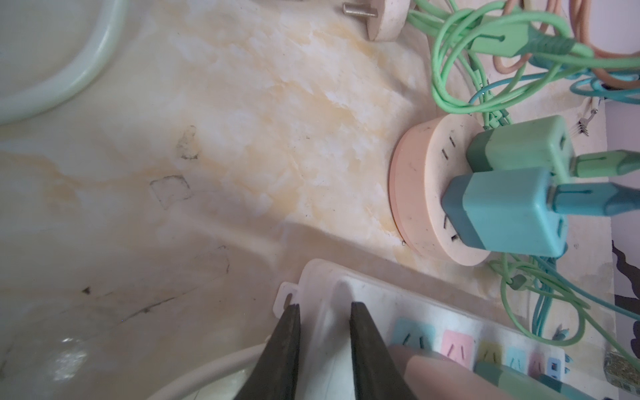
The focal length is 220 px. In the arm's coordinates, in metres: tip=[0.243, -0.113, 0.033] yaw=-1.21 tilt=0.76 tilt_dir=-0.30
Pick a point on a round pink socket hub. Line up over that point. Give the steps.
Round pink socket hub: pixel (426, 193)
Spot straight below the gripper: (321, 319)
Gap right in the image ≈ 0.071 m
Gap up in the image ≈ 0.052 m
Image right, in the arm's axes = (cos(yaw), sin(yaw)) = (cos(-1.21), sin(-1.21)) = (0.353, -0.936)
Image up, in the arm's axes = (-sin(yaw), cos(yaw)) = (0.936, 0.353)
Move = gap right × image right + gap up × image up = 0.071 × (0.353, -0.936) + 0.052 × (0.936, 0.353) = (0.074, -0.048) m
Target = tip + move = (0.243, -0.113) + (0.074, -0.048) = (0.317, -0.161) m
Length of the move = √(0.074² + (-0.048)²) = 0.088 m
Lined up to begin with (within 0.02 m)? 0.088 ≥ 0.02, so no
